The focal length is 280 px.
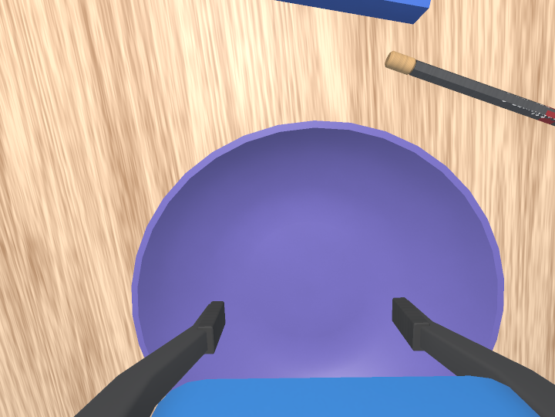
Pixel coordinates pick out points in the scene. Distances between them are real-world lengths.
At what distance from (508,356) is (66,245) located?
289 millimetres

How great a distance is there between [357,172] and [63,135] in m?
0.17

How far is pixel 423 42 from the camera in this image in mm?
148

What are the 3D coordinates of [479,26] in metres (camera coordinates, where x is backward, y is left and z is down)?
(-0.146, -0.107, -0.096)

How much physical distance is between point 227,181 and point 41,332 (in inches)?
6.56

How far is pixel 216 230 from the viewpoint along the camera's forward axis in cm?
15.6

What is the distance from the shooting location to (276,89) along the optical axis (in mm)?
154

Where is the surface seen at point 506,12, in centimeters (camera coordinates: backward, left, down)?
(-14.5, -12.0, -10.2)

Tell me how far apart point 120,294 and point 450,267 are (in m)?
0.20

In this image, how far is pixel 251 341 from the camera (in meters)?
0.17

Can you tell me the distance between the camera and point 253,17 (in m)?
0.15

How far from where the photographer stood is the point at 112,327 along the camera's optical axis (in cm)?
18.1

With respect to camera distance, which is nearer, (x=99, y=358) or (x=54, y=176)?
(x=54, y=176)

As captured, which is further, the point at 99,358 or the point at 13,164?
the point at 99,358

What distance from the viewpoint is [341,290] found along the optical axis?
0.17 meters

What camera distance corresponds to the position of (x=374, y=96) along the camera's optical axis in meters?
0.15
